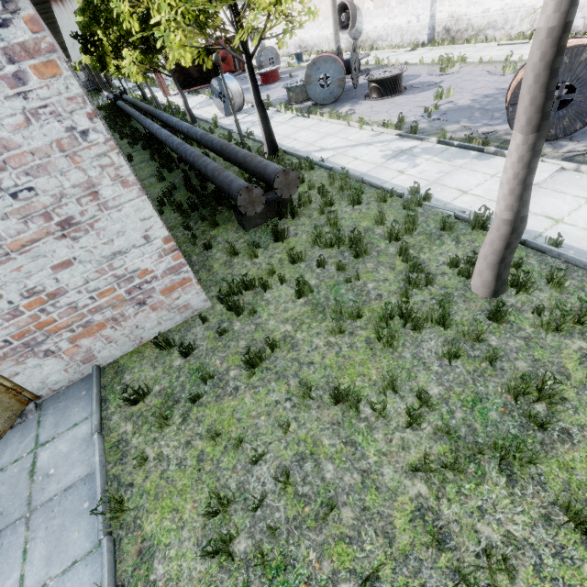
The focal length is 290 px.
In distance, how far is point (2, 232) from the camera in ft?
12.8

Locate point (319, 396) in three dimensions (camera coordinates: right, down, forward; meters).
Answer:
(0.38, 1.51, 4.30)

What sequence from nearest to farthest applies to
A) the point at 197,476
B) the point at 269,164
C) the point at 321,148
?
1. the point at 197,476
2. the point at 269,164
3. the point at 321,148

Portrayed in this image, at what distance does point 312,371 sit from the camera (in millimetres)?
4613

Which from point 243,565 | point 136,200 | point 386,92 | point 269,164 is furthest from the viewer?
point 386,92

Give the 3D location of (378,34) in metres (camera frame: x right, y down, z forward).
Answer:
(6.64, -20.29, 22.98)

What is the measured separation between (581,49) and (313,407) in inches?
383

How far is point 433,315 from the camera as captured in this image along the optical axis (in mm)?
4531

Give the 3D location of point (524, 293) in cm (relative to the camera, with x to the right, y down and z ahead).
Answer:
(375, 1, 477)

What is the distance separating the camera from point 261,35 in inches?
378

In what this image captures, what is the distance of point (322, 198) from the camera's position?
793 centimetres

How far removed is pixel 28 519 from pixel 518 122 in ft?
26.0

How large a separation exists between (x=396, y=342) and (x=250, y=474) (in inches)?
111

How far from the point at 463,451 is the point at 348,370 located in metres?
1.70

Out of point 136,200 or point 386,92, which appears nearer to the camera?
point 136,200

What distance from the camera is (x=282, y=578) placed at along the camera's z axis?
9.91 ft

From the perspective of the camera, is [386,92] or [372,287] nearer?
[372,287]

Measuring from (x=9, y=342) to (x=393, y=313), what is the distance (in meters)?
6.14

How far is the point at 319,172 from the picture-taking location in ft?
32.0

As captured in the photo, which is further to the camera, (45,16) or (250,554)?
(45,16)

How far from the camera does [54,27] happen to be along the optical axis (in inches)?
302

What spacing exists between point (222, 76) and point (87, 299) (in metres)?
10.2

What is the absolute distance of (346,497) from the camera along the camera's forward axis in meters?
3.38
